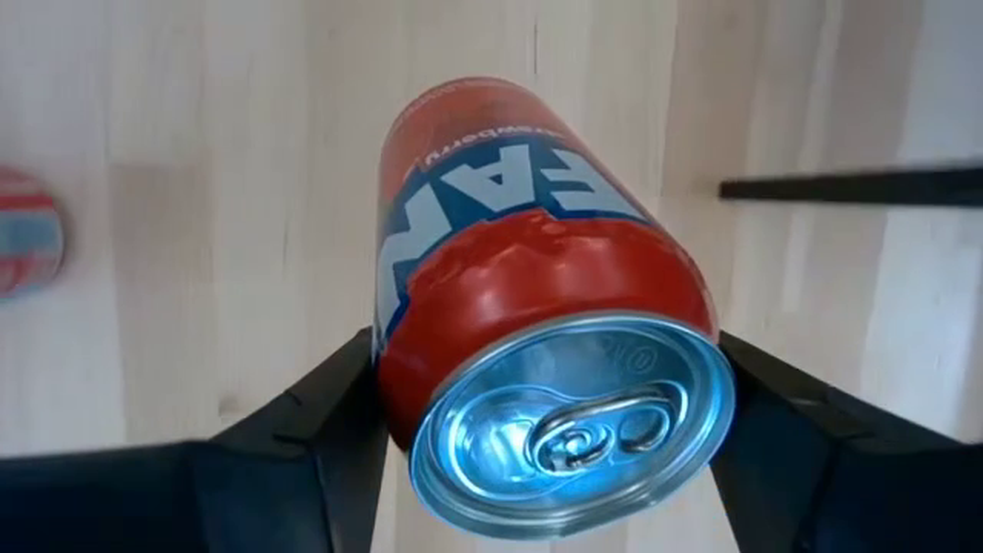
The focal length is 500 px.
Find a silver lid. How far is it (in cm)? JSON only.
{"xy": [575, 424], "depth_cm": 8.1}
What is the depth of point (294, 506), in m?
0.059
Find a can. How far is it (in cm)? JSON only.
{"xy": [33, 243], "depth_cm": 21.6}
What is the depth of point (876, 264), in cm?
30.0
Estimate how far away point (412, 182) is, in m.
0.101
